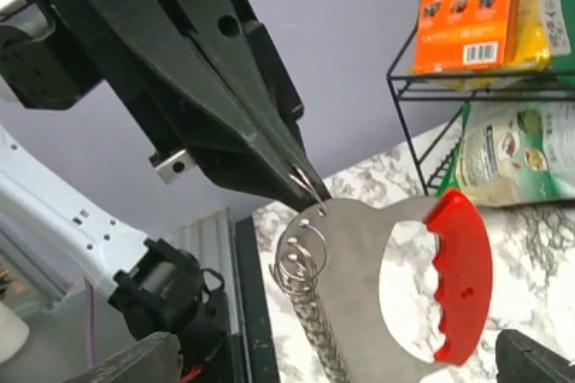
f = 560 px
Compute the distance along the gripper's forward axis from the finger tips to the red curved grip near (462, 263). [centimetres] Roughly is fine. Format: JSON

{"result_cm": 7}

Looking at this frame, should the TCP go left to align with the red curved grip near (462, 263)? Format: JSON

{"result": false}

